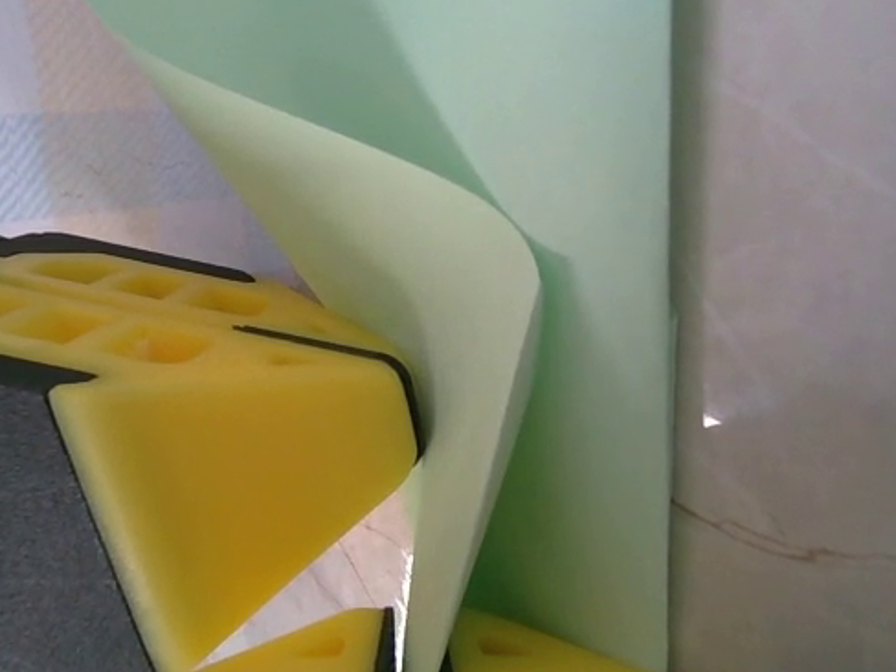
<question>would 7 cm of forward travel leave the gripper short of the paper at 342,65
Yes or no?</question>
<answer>No</answer>
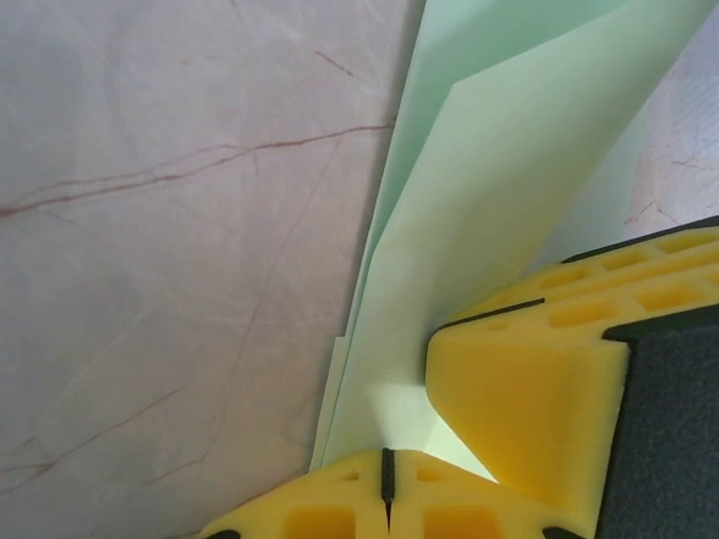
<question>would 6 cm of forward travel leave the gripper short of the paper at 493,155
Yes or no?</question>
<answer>No</answer>
